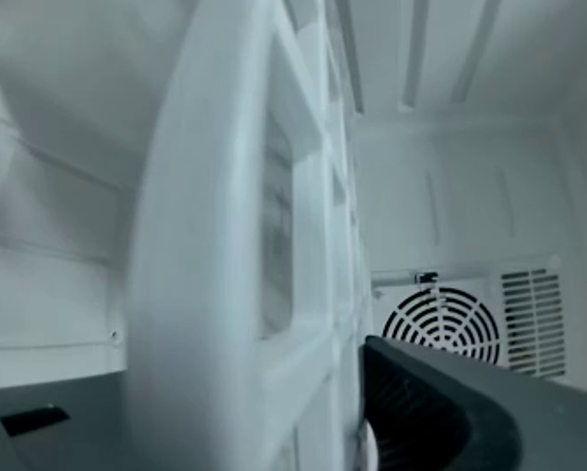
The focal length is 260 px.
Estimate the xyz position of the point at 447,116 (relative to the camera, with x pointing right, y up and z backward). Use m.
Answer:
(0.118, 0.092, -0.173)

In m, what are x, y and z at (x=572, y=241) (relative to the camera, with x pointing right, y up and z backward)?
(0.205, -0.009, -0.135)

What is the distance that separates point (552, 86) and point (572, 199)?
88 mm

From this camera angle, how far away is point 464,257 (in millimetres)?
163

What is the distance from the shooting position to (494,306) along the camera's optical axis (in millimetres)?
150

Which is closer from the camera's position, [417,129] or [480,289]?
[480,289]

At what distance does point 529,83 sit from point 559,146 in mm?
63

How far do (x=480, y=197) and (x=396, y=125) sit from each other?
0.086 metres

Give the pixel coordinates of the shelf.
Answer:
[238,296]

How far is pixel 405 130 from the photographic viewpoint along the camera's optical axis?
0.615ft

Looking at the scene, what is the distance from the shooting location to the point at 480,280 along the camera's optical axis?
156mm

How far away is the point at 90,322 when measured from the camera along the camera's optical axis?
170mm

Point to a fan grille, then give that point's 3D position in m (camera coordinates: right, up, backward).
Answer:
(440, 320), at (0.097, -0.059, -0.159)

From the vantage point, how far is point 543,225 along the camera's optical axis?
0.478 ft

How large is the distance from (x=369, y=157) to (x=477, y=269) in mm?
116

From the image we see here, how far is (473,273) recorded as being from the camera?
0.159 metres

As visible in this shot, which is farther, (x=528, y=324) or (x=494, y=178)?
(x=494, y=178)

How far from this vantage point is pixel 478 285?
15.6 centimetres
